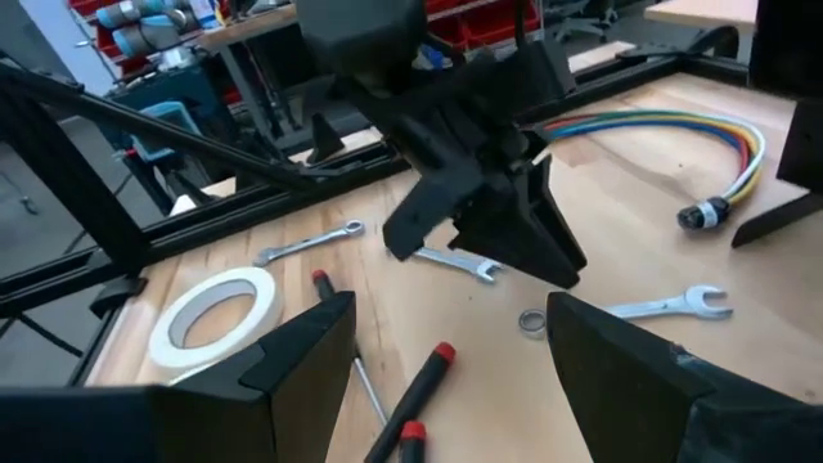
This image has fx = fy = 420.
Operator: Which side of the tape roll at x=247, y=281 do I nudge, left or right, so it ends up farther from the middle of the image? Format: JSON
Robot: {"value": "right"}
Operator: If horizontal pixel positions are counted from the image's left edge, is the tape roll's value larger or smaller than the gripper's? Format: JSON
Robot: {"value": "smaller"}
